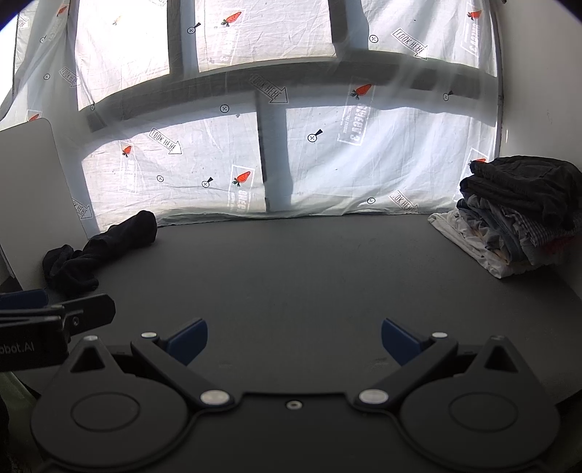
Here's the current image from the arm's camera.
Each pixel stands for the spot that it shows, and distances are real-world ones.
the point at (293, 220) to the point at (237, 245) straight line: 22 centimeters
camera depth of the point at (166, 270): 68 centimeters
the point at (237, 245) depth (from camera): 78 centimeters
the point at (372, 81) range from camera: 69 centimeters
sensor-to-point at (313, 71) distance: 68 centimeters
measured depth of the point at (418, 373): 6 centimeters
